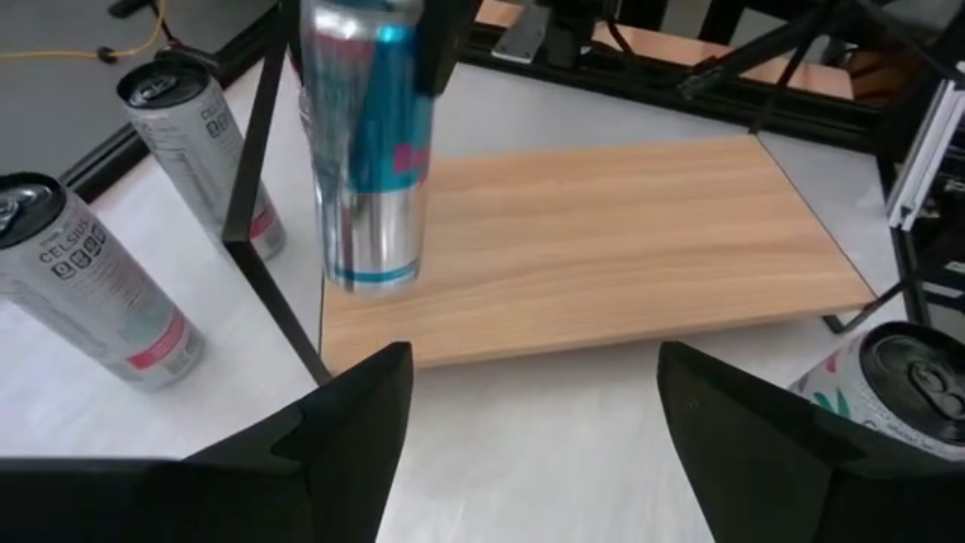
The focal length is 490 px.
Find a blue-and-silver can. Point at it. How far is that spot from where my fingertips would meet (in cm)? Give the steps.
Where the fingertips would meet: at (532, 361), depth: about 11.0 cm
Blue-and-silver can: at (370, 110), depth: about 18.5 cm
Forward = object depth - fingertip depth = 18.5 - 11.0 = 7.5 cm
Right of the fingertips: about -5.4 cm
Down from the fingertips: about -8.2 cm
Distance = sqrt(forward^2 + right^2 + down^2) = sqrt(7.5^2 + (-5.4)^2 + (-8.2)^2) = 12.4 cm
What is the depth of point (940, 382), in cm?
19.8
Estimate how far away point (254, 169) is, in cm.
22.8
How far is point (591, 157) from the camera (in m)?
0.441
